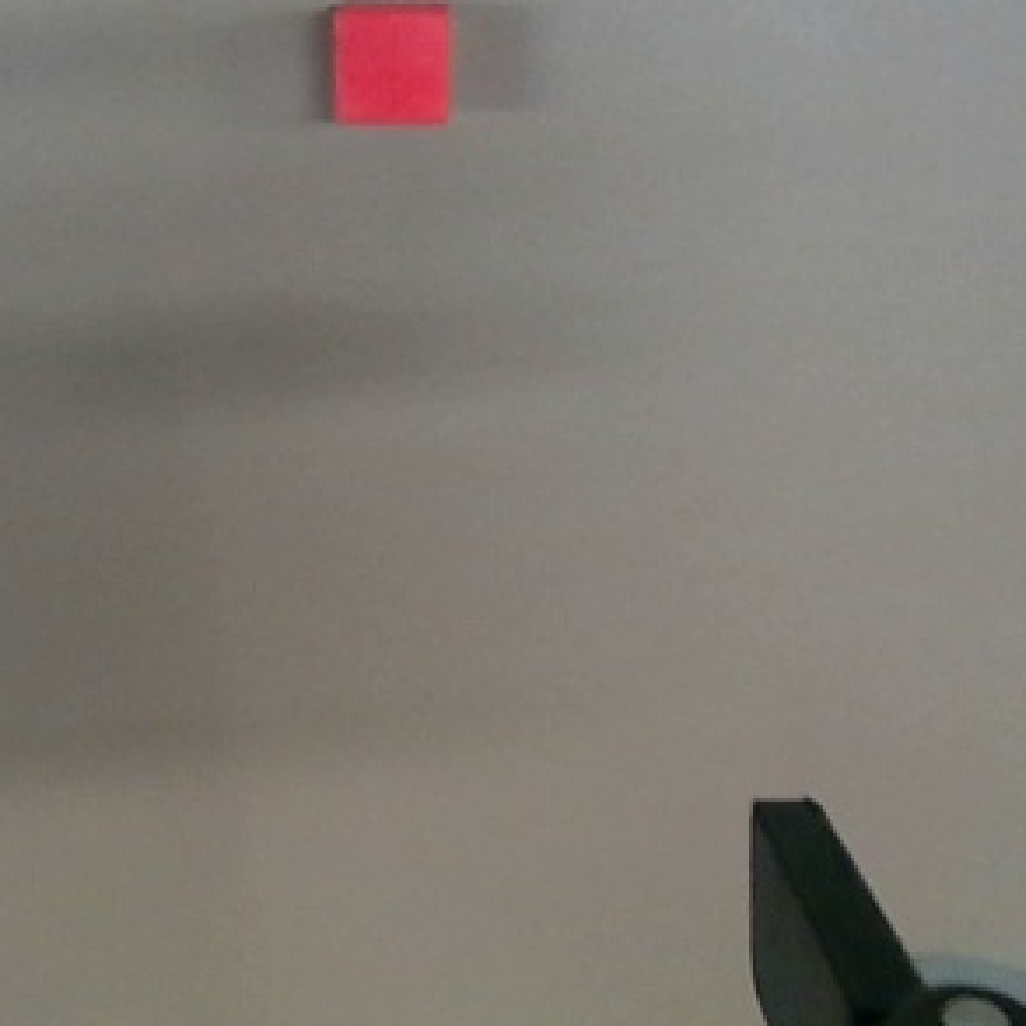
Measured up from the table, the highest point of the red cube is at 0.031 m.
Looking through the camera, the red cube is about 0.420 m away.
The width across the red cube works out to 0.036 m.
